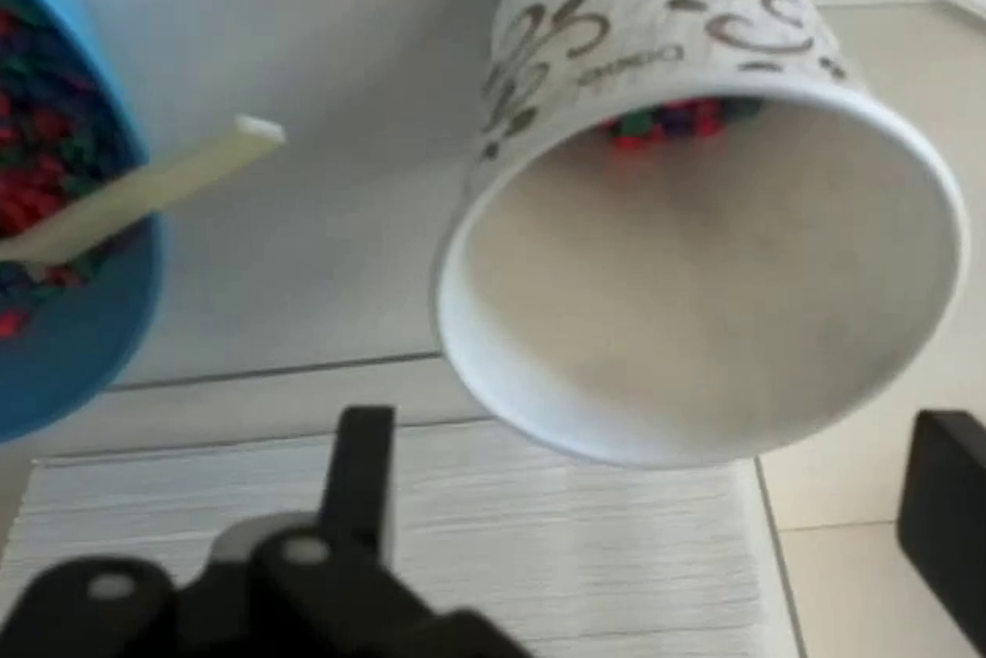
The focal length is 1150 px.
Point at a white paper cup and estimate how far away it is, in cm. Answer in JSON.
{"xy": [695, 290], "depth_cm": 24.6}
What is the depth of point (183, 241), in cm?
33.3
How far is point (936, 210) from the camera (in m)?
0.182
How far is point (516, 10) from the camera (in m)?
0.220
